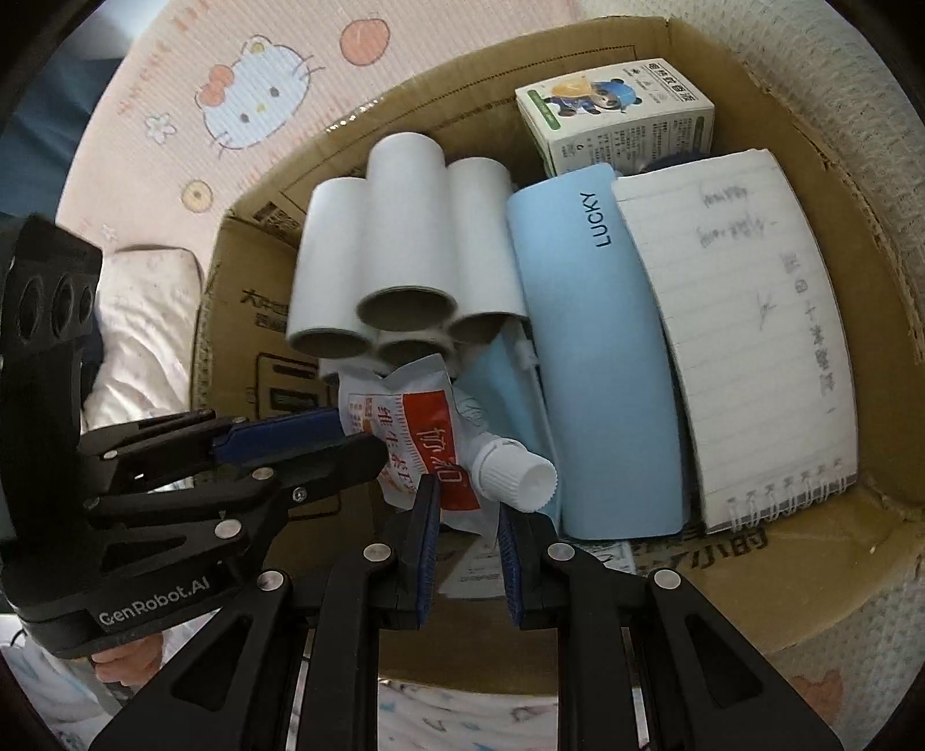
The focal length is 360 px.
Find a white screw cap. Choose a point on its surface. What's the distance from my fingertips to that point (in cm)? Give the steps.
Where the fingertips would meet: at (465, 482), depth: about 12.9 cm
White screw cap: at (512, 475), depth: about 9.7 cm
Forward = object depth - fingertip depth = 9.7 - 12.9 = -3.2 cm
Right of the fingertips: about 1.3 cm
Down from the fingertips: about -1.1 cm
Straight-line distance = sqrt(forward^2 + right^2 + down^2) = sqrt((-3.2)^2 + 1.3^2 + (-1.1)^2) = 3.6 cm
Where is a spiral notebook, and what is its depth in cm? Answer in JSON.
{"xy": [724, 238], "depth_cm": 10.1}
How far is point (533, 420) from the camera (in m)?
0.161
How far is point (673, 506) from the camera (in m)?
0.123
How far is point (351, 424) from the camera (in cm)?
15.0
